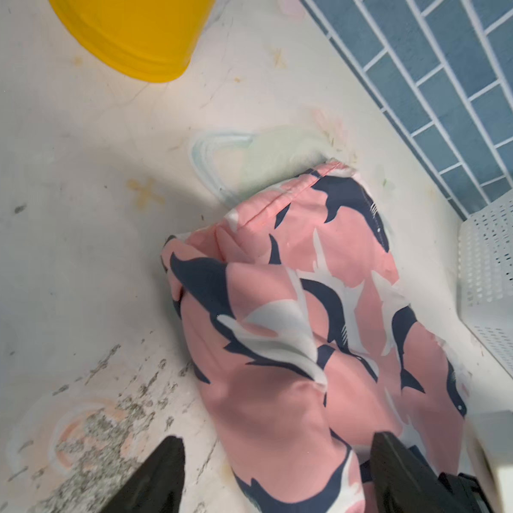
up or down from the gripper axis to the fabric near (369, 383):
down
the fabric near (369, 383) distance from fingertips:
15.5 cm
